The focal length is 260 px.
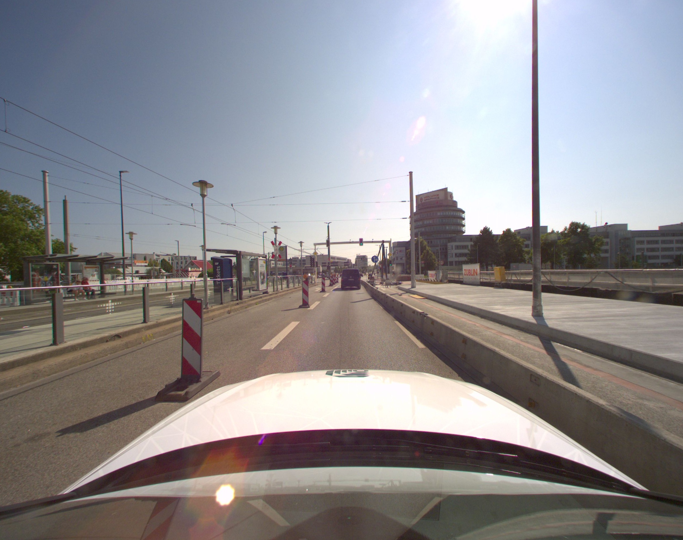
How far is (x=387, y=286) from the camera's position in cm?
2889

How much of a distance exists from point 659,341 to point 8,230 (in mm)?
77269

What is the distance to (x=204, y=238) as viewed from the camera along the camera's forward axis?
30.7ft

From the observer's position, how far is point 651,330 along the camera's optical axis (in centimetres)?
530

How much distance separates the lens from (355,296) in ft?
55.1

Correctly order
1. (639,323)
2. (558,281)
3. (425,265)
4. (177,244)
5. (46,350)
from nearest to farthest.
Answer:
(46,350), (639,323), (558,281), (177,244), (425,265)

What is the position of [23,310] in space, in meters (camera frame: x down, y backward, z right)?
(1.66, -10.86, -13.09)

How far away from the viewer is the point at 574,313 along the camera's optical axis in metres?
7.45

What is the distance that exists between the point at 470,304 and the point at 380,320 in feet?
14.4

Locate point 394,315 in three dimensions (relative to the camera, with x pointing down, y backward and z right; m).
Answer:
(1.56, -9.16, 1.85)

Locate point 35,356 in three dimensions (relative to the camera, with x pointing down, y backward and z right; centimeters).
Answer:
(133, -414, -481)

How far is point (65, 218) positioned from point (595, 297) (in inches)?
1813

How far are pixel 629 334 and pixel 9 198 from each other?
8072 cm

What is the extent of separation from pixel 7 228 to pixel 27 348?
69253 millimetres

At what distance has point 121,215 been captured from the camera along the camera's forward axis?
2663 cm

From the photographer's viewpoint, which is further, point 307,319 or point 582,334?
point 307,319

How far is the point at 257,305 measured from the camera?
12509 mm

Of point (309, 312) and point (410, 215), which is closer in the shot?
point (309, 312)

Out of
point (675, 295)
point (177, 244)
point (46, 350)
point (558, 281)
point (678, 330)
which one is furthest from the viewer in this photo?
point (177, 244)

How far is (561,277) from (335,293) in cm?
1325

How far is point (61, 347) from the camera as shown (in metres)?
4.54

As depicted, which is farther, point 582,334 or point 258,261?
point 258,261

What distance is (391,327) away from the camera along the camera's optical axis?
23.4 feet
